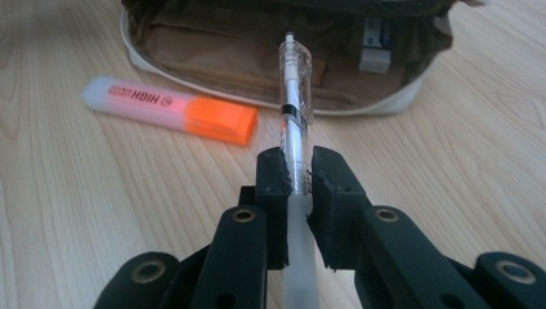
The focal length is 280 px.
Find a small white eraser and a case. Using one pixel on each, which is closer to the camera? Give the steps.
Small white eraser: pixel (375, 53), depth ≈ 17.5 cm
Case: pixel (258, 58), depth ≈ 19.7 cm
Comparison: 17.5 < 19.7
Answer: small white eraser
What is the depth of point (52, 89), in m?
0.21
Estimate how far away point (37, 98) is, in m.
0.20
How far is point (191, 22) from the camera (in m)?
0.22
